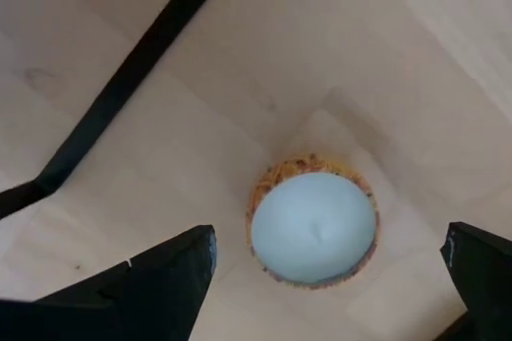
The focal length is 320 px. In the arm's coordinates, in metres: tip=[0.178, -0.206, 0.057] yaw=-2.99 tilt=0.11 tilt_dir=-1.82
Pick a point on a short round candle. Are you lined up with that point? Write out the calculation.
Short round candle: at (313, 228)
Where the gripper would land: (320, 205)
Error right in the image ≈ -0.003 m
Error up in the image ≈ -0.011 m
Image right, in the arm's axes = (cos(yaw), sin(yaw)) = (cos(-2.99), sin(-2.99)) = (-0.989, -0.151)
Image up, in the arm's axes = (-sin(yaw), cos(yaw)) = (0.151, -0.989)
Move = error right × image right + error up × image up = -0.003 × (-0.989, -0.151) + (-0.011) × (0.151, -0.989) = (0.001, 0.011) m
Goal = tip + move = (0.178, -0.206) + (0.001, 0.011) = (0.179, -0.195) m
Distance to move = √(0.001² + 0.011²) = 0.011 m
Lined up (within 0.02 m)? 0.011 < 0.02, so yes
